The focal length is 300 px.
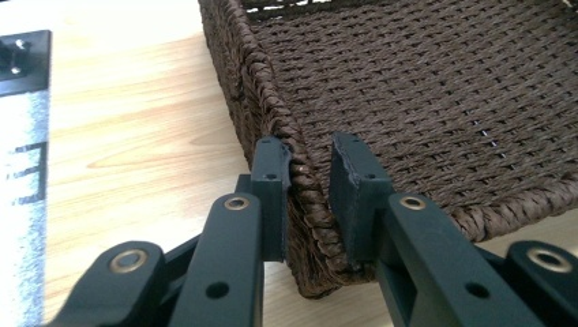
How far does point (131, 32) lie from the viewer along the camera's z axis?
0.28 metres

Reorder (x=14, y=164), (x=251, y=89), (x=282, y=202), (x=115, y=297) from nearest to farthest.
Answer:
(x=115, y=297), (x=282, y=202), (x=251, y=89), (x=14, y=164)

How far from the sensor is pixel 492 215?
0.11 m

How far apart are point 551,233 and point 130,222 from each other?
29.4 centimetres

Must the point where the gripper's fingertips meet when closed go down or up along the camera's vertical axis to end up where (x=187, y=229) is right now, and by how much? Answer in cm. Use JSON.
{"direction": "down", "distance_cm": 3.7}

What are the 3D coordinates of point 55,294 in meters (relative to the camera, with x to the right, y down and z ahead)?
(-0.142, 0.080, 0.179)

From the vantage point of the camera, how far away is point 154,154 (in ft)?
0.73

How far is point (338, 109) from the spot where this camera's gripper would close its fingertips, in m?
0.13

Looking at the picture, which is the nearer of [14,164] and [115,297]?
[115,297]

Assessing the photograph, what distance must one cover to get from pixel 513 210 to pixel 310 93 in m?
0.16

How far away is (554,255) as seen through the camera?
6.1 cm

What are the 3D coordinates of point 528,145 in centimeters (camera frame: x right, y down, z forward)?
(17.3, -1.4, 21.2)

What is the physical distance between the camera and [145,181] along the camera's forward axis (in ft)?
0.70

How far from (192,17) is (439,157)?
0.861ft

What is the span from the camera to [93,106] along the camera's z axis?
24.1cm

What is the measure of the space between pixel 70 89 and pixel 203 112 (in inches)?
4.60

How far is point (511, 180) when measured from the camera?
193 mm

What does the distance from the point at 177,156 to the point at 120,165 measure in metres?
0.04

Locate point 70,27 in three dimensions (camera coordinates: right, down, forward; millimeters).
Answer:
(-209, -130, 280)

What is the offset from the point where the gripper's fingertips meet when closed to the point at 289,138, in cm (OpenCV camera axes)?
(-0.9, -1.8, 0.7)

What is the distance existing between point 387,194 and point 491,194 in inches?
5.71

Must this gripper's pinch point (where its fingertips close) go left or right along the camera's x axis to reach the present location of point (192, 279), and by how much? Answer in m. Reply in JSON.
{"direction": "left", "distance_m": 0.027}

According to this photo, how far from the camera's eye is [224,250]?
6.1 centimetres

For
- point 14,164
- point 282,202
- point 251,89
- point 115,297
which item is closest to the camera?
point 115,297

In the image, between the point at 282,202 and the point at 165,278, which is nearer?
the point at 165,278

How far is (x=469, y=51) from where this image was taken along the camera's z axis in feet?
0.89

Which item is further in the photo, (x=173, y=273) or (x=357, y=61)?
(x=357, y=61)
